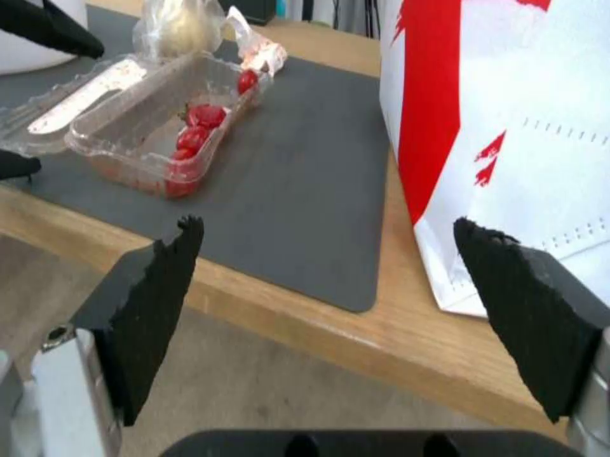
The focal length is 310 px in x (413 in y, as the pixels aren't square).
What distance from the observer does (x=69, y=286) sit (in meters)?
1.060

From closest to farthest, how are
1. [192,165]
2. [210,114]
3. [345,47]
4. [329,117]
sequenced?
[192,165] < [210,114] < [329,117] < [345,47]

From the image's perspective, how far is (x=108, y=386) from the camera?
0.074 m

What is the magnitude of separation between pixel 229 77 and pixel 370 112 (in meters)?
0.185

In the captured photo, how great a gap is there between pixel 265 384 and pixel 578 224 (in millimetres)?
900

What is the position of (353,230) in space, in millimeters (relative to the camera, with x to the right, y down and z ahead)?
(39, 1, 254)

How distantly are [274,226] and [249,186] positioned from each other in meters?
0.044

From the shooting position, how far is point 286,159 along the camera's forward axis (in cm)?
30.5

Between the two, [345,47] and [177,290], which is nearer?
[177,290]

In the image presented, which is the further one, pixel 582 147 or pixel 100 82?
pixel 100 82

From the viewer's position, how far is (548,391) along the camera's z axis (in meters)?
0.082

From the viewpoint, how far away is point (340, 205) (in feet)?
0.896

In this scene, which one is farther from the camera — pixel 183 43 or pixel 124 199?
pixel 183 43

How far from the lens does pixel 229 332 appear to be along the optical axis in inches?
41.02

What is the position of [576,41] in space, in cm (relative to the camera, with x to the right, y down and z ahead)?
(12.2, -6.3, 13.9)

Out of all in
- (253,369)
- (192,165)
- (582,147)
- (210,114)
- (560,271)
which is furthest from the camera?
(253,369)

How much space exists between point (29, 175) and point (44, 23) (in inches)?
3.91

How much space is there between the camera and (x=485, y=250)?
106mm

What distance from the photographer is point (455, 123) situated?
178 mm

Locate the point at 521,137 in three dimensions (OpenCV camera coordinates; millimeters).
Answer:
(111, -35, 158)

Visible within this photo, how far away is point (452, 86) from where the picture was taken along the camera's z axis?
0.576 feet

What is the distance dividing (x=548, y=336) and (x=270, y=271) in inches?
6.25

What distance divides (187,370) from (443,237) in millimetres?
921
